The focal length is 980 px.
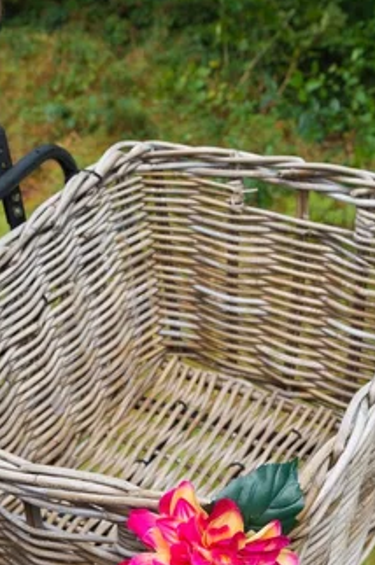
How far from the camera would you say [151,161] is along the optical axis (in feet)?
5.68

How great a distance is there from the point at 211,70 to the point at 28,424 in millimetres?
3323

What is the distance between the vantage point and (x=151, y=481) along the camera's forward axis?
63.5 inches

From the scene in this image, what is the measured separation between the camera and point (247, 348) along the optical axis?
72.1 inches

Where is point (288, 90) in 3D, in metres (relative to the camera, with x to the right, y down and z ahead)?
(0.45, -0.87, 4.45)

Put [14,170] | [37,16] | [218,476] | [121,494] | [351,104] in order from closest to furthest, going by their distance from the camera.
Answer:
[121,494], [14,170], [218,476], [351,104], [37,16]

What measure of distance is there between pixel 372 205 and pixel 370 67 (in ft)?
9.42

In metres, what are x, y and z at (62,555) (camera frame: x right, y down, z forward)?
(-0.13, 0.29, 1.03)

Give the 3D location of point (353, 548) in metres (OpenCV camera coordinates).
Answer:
(0.21, 0.34, 1.28)

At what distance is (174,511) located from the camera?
0.90 meters

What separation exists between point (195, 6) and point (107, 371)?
365cm

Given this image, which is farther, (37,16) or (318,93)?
(37,16)

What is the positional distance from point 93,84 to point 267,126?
3.44 feet

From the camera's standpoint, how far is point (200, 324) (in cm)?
188

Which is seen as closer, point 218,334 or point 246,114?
point 218,334

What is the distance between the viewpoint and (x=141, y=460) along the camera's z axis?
1657 mm

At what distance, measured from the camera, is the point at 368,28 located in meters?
4.34

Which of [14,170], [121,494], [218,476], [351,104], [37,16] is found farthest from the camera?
[37,16]

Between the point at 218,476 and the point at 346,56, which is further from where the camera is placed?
the point at 346,56

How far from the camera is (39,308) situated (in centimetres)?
155

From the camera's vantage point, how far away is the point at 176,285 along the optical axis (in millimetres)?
1862

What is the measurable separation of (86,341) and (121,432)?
0.18m

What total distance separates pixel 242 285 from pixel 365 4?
3053mm
